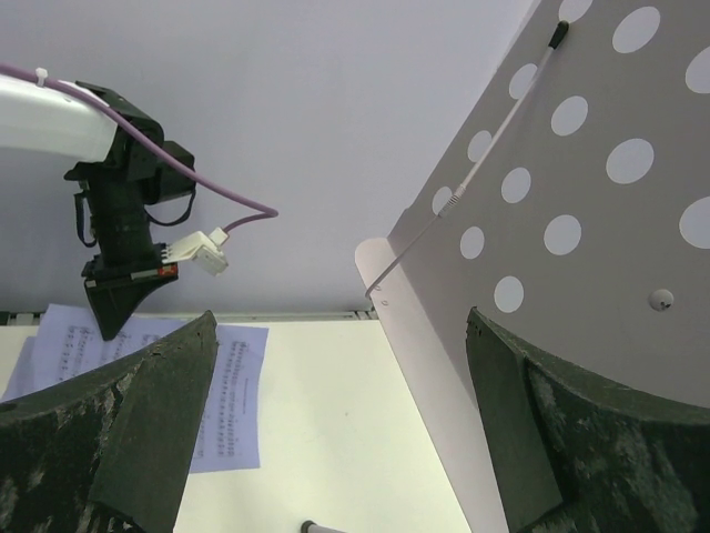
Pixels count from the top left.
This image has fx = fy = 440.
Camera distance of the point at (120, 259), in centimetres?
About 48.5 cm.
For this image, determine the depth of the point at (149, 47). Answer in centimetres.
About 53.3 cm.
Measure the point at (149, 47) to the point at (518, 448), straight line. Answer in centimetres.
About 61.2 cm.
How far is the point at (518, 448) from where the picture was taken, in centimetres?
About 10.2 cm.
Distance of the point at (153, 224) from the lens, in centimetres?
About 68.7 cm.
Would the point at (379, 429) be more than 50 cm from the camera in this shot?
Yes.
